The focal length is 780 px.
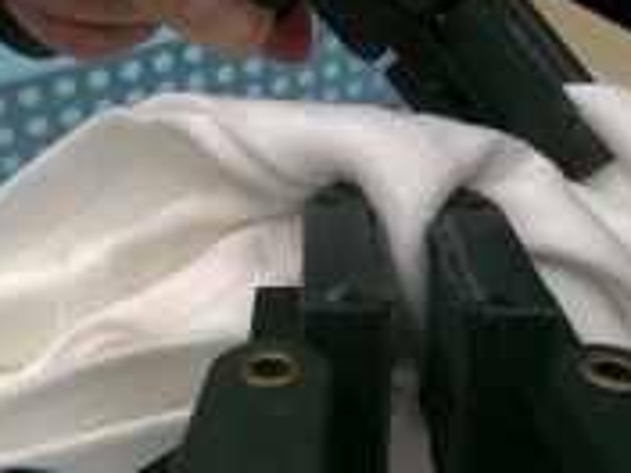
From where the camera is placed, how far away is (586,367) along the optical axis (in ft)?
0.226

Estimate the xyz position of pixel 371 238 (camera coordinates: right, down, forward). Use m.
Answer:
(0.006, 0.000, 0.089)

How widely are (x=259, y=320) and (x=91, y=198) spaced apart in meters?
0.052

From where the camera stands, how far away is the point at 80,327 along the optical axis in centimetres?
12.3

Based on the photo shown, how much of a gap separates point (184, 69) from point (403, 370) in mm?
297

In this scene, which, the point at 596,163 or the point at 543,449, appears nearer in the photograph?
the point at 543,449

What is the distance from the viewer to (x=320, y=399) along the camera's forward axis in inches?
2.56

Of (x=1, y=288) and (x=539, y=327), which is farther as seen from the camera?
(x=1, y=288)

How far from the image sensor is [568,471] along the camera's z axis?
6.4 centimetres

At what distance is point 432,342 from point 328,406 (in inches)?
1.05

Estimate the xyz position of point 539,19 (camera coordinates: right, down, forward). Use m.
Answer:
(0.045, -0.044, 0.154)

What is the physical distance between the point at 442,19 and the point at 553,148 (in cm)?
3.2

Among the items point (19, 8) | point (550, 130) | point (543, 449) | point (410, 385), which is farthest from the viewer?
point (19, 8)

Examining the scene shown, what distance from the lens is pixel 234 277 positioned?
120mm

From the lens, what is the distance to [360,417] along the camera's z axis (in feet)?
0.250

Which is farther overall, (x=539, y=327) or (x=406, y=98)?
(x=406, y=98)

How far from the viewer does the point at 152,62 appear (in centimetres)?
35.1

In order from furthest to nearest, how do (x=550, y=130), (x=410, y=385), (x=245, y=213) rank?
(x=550, y=130) > (x=245, y=213) > (x=410, y=385)

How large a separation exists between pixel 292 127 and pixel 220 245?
0.026 m

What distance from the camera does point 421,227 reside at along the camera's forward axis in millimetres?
94

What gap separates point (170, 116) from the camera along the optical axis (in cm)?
11.4

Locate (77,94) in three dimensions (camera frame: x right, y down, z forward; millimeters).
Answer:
(-106, -63, 342)
